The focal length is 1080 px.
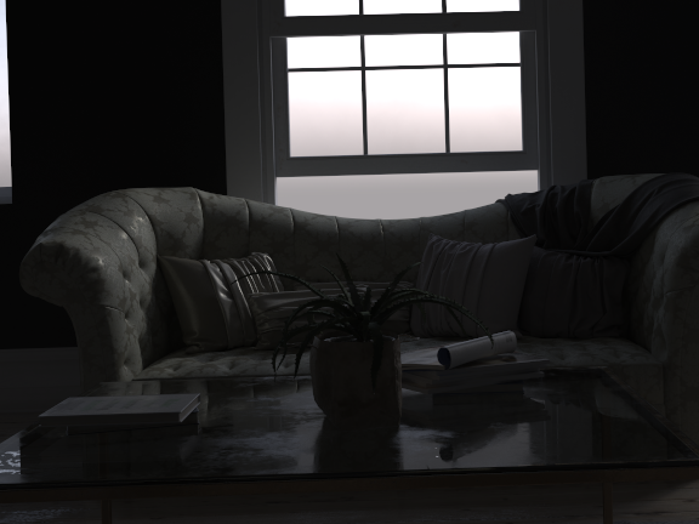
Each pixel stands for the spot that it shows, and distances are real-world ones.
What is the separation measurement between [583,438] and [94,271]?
2.39 meters

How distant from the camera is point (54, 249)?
405 centimetres

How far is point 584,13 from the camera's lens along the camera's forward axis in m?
5.51

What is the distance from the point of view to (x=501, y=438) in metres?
2.22

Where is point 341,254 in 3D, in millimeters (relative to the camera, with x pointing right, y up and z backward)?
(-34, 38, -4973)

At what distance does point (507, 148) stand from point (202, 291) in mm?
1880

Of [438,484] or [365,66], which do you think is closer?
[438,484]

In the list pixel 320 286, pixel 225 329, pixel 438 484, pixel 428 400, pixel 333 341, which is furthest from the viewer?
pixel 320 286

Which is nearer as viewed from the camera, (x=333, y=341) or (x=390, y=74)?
(x=333, y=341)

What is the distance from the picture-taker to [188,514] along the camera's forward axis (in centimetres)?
378

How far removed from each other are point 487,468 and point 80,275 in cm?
243

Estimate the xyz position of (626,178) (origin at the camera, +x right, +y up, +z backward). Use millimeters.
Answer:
(1246, 373, -4747)

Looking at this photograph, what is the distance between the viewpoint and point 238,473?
6.68 feet

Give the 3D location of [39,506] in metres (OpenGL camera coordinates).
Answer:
(-1.10, -0.87, -3.98)

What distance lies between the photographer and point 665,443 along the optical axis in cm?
211

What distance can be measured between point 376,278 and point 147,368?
1147 mm

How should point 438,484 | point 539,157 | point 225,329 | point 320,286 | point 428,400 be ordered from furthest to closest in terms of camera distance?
point 539,157
point 320,286
point 225,329
point 428,400
point 438,484

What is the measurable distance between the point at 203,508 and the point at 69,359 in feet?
7.06

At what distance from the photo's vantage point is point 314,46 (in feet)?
18.3

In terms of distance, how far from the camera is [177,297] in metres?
4.59

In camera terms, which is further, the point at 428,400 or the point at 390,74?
the point at 390,74

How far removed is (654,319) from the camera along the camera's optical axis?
4165mm

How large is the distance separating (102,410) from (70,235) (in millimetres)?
1870
